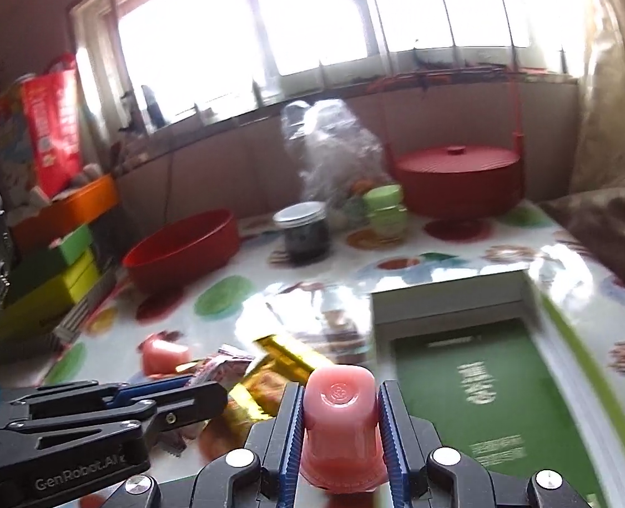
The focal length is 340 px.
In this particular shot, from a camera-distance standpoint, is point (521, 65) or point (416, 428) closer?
point (416, 428)

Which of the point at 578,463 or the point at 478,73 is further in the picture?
the point at 478,73

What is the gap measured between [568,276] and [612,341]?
0.10m

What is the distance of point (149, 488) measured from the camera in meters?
0.06

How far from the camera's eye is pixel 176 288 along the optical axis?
502 mm

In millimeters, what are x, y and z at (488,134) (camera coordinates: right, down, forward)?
(357, -263, 616)

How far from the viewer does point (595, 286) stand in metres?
0.26

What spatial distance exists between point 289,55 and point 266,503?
79.6 centimetres

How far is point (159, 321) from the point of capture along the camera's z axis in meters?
0.42

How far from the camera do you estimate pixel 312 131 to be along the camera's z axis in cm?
51.9

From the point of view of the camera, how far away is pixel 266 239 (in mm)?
582

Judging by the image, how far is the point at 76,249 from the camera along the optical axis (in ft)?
1.71

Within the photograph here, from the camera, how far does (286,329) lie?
33.5 cm

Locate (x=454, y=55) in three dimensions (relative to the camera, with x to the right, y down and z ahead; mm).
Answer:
(282, -430, 586)

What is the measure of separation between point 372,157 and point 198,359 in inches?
15.31

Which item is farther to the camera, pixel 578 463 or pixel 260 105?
pixel 260 105

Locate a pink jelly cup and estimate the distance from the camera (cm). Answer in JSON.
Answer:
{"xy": [339, 424], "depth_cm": 9.9}

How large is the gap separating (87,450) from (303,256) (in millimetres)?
410

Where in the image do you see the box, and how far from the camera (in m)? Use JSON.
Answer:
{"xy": [484, 365], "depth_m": 0.223}
